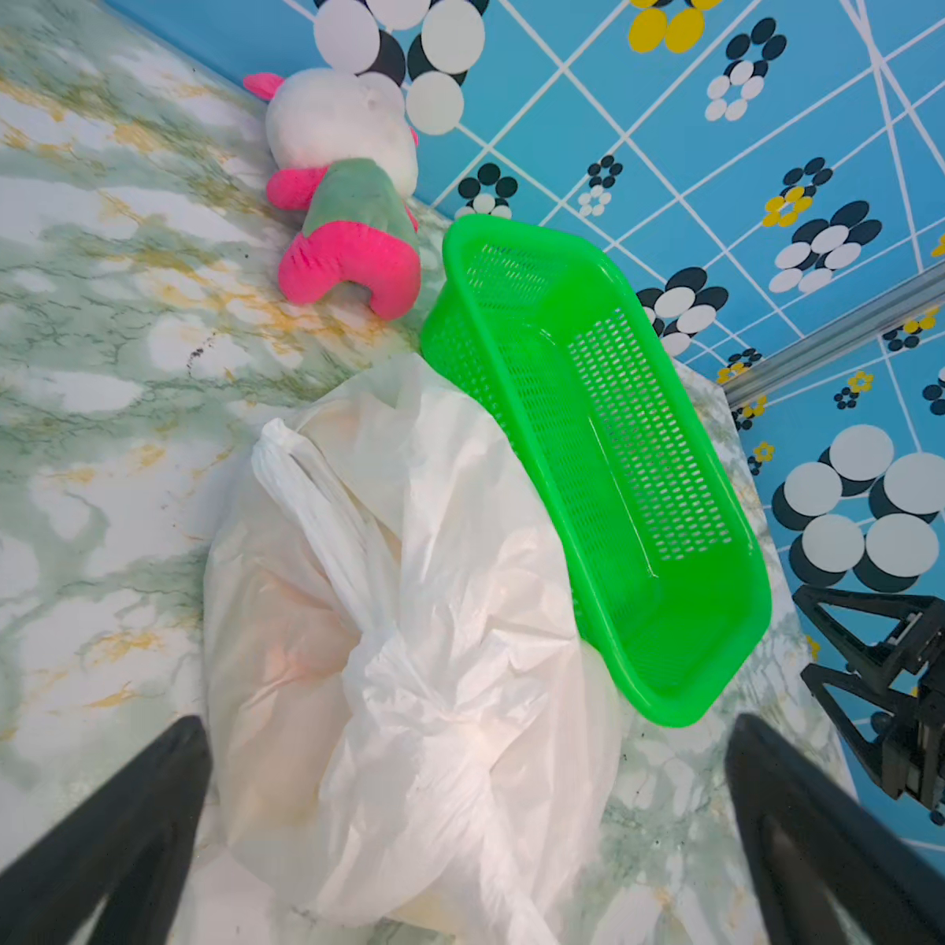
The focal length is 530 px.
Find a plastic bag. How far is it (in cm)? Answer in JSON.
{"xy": [413, 710], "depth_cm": 20.2}
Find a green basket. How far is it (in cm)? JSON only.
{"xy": [539, 336], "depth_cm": 57.5}
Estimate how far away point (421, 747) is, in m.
0.197
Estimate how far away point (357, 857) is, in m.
0.196
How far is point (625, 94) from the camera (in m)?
0.509
